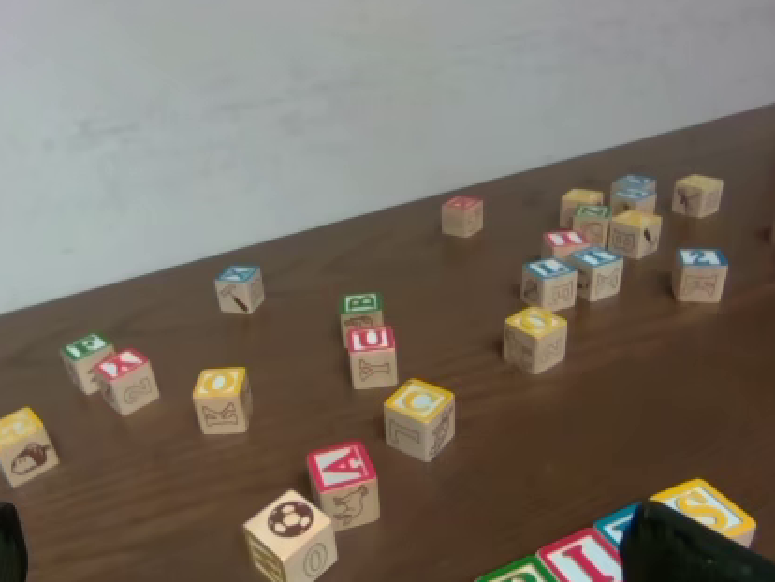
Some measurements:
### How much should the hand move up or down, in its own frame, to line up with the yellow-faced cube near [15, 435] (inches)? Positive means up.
-5.7

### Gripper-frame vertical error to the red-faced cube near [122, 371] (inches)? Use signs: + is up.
-5.3

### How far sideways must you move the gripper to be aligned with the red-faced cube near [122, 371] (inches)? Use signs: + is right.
-5.1

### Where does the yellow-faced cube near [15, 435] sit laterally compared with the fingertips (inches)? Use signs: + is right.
-7.0

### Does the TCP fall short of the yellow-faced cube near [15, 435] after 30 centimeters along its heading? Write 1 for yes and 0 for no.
0

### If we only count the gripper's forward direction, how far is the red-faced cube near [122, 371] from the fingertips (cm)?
27.9

